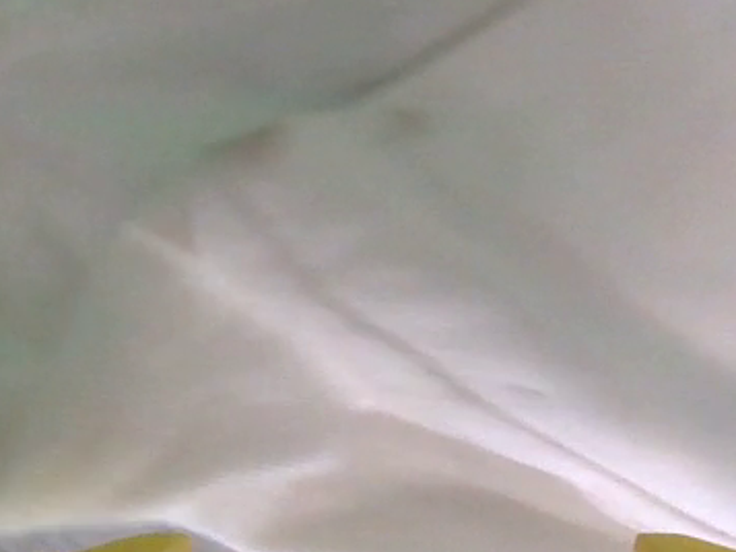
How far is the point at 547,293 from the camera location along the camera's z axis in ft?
0.417

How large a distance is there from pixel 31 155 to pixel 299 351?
0.157ft

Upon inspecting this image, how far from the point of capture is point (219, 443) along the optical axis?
13.3 centimetres

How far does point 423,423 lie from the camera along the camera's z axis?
135 millimetres

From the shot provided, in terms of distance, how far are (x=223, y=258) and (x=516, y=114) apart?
48mm

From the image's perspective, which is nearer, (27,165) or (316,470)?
(27,165)

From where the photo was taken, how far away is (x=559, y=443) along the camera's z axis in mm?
139

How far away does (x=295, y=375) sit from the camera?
129mm

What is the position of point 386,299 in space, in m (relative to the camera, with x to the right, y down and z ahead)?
(0.003, 0.004, 0.125)

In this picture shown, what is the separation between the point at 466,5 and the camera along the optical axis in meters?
0.109

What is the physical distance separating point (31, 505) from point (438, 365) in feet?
0.229

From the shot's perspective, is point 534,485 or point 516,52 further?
point 534,485

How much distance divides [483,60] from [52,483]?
0.094 meters

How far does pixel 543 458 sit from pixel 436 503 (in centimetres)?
2.0

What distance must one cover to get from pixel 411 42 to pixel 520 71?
16 millimetres

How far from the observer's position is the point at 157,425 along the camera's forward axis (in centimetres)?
13.0

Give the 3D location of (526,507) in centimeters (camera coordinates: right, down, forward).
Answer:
(2.9, 4.2, 14.4)

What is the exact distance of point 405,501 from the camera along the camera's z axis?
141mm

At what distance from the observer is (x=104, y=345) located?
0.408ft

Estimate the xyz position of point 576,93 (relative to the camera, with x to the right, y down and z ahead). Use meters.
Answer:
(0.030, -0.026, 0.115)

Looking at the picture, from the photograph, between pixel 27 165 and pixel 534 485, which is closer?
pixel 27 165
